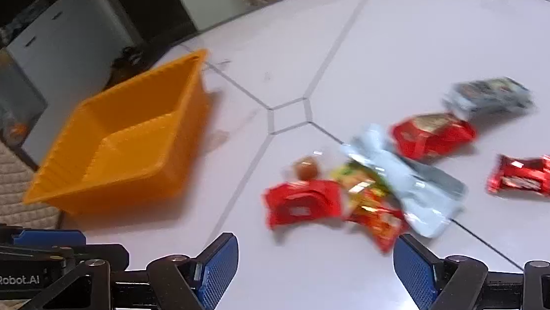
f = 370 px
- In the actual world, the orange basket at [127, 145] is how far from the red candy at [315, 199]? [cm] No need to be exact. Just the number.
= 36
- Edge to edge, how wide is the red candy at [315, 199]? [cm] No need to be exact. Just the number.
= 3
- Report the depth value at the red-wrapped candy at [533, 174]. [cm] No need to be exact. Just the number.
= 26
